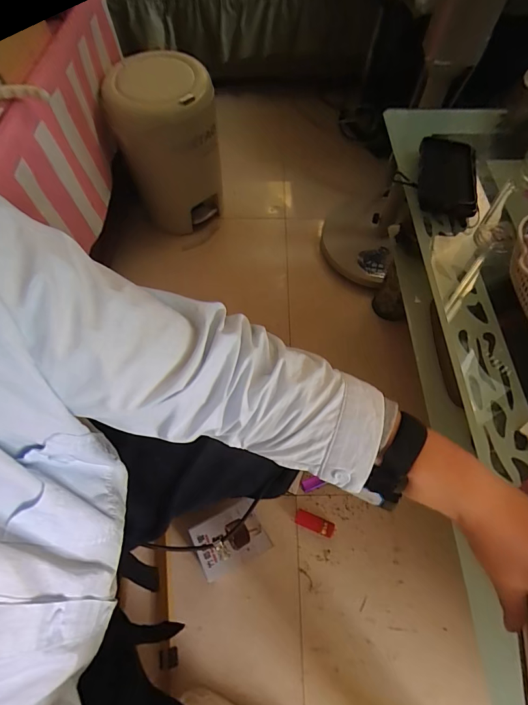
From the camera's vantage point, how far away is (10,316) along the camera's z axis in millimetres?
186

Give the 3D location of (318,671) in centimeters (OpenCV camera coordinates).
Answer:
(8.9, 51.9, 61.8)

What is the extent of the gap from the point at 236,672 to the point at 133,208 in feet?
3.396

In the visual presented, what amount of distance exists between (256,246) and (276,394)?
0.821m

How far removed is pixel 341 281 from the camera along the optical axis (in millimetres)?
997

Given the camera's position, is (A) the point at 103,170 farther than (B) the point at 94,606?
Yes

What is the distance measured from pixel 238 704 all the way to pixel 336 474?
1.806ft

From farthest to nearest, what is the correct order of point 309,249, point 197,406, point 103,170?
1. point 309,249
2. point 103,170
3. point 197,406

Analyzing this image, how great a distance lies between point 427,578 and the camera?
2.197 feet

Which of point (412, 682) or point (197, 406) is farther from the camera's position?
point (412, 682)

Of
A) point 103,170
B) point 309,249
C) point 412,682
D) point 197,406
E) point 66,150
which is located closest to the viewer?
point 197,406

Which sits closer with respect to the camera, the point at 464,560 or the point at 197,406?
the point at 197,406

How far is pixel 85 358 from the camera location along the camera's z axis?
0.728 feet

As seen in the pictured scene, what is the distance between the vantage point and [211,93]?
79.1 centimetres

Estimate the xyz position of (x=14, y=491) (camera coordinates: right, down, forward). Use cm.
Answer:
(-14.7, 8.2, 22.4)

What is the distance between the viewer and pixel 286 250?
3.395 feet

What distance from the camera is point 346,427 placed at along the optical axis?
11.44 inches

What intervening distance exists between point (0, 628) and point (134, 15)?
1366 millimetres

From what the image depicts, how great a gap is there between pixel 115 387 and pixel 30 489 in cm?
7.7

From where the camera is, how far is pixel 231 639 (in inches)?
25.04

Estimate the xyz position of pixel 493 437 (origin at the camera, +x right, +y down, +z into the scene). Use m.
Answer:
(0.240, 0.089, 0.397)

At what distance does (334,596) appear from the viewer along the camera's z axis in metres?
0.663

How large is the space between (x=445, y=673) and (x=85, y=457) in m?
0.689
